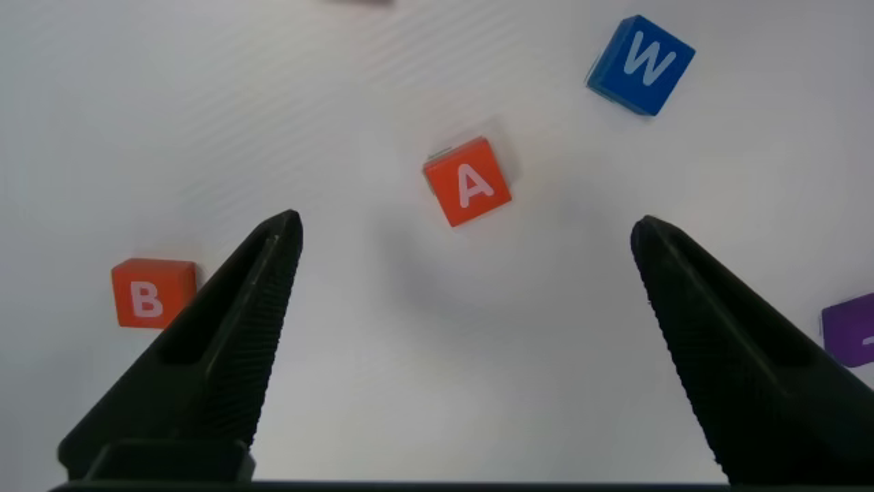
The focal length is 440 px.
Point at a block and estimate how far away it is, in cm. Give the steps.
Position in the image: (645, 60)
Edges: (606, 46), (674, 87)
Size in pixels = √((674 − 606)² + (87 − 46)²) = 79 px
Real size ≈ 3.3 cm
Depth = focal length × real size ÷ size in pixels = 440 × 3.3 ÷ 79 = 18.4 cm
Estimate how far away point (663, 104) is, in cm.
18.5
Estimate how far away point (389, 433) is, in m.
0.245
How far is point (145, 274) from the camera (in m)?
0.195
